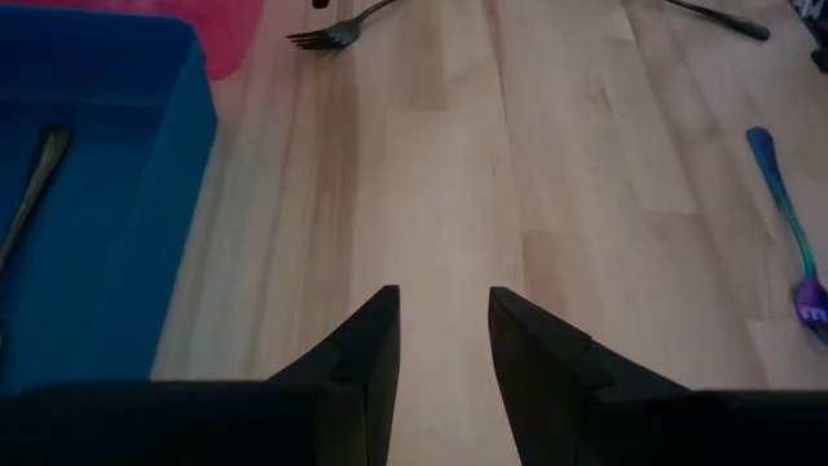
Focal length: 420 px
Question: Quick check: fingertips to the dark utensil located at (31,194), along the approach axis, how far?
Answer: 5.9 in

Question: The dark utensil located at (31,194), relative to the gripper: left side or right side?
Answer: Left

